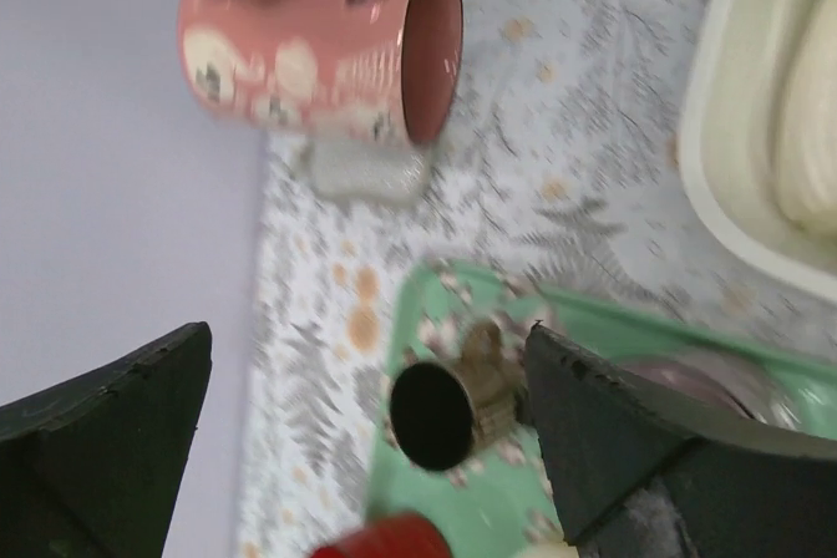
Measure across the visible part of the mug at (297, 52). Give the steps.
True span ≈ 13.3 cm
Opposite edges: (181, 52), (460, 52)
Apparent span = 460 - 181 = 279 px
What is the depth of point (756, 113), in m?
0.23
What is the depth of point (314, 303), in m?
0.54
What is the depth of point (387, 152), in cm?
44.0
